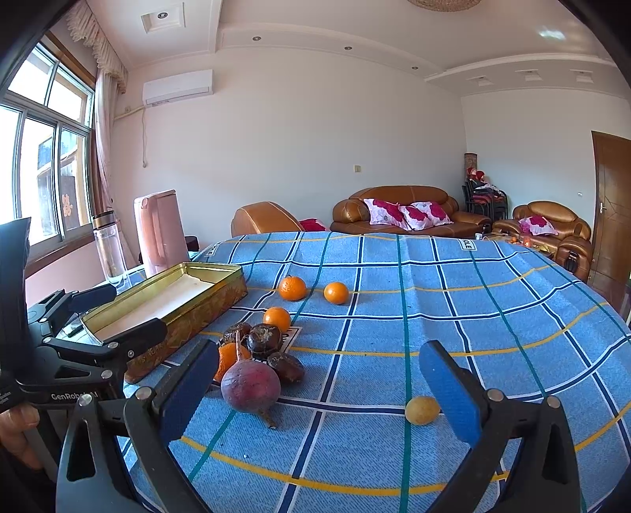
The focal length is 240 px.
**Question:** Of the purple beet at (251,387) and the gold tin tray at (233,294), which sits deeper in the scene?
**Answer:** gold tin tray

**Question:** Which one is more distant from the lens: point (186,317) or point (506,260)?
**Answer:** point (506,260)

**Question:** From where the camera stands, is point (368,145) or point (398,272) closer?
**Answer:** point (398,272)

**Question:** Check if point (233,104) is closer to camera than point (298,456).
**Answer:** no

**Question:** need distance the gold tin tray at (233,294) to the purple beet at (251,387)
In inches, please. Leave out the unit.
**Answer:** 9.8

